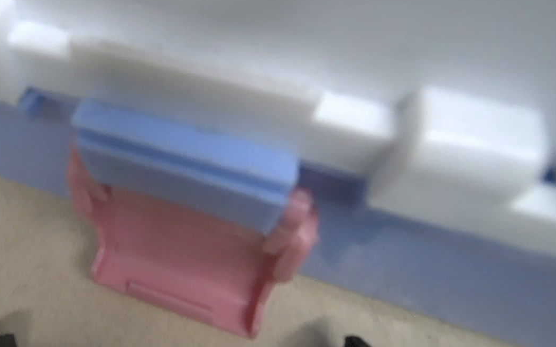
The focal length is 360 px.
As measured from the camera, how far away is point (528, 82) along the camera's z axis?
5.4cm

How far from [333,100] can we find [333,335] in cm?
7.9

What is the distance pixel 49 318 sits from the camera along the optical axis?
0.092 m

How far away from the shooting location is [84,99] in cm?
5.4

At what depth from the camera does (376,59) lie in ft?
0.168

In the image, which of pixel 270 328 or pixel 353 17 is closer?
pixel 353 17

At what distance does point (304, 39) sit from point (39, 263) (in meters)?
0.101

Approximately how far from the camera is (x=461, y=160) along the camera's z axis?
5.4cm

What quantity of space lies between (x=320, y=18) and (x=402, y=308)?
3.70 inches

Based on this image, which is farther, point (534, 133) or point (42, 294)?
point (42, 294)

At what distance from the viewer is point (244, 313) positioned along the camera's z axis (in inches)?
3.90

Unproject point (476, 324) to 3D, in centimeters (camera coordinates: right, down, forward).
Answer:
(5.0, 3.7, 11.5)

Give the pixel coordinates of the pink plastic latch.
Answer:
(177,272)

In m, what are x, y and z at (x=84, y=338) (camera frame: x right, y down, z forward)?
(-0.055, 0.045, 0.093)

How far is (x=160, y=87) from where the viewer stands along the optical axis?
0.050 meters

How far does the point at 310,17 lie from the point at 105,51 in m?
0.028

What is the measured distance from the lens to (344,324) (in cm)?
11.4
